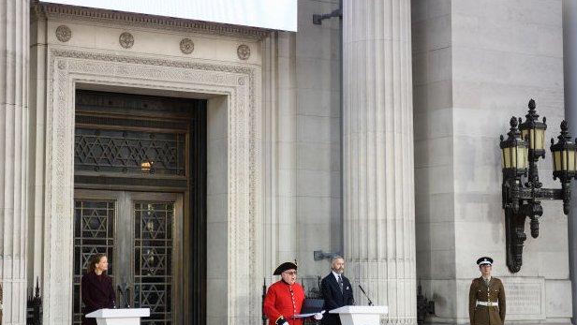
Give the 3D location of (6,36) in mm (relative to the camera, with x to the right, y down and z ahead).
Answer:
(-3751, -1668, 14706)

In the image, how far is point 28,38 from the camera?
15098mm

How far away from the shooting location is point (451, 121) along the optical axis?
60.0ft

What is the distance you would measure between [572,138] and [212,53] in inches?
252

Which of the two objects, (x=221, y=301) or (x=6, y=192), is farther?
(x=221, y=301)

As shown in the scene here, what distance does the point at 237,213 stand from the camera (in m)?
18.7

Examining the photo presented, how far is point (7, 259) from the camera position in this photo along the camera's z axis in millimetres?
14430

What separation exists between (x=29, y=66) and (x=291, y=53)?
476cm

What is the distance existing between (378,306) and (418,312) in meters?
2.81

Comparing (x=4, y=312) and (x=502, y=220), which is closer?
(x=4, y=312)

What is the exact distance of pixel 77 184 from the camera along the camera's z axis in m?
18.0

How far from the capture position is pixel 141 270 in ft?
61.1

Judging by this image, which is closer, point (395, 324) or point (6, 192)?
point (6, 192)

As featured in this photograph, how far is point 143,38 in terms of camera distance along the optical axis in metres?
18.1

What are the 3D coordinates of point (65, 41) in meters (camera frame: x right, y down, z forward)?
(-3.50, -1.89, 17.37)

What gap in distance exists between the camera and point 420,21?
19.1 m

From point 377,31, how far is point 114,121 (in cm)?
458

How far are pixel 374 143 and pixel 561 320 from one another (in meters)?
4.59

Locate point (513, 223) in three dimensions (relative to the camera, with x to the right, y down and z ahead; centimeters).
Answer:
(369, 100, 1854)

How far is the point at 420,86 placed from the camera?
19026mm

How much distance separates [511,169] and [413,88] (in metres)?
2.25
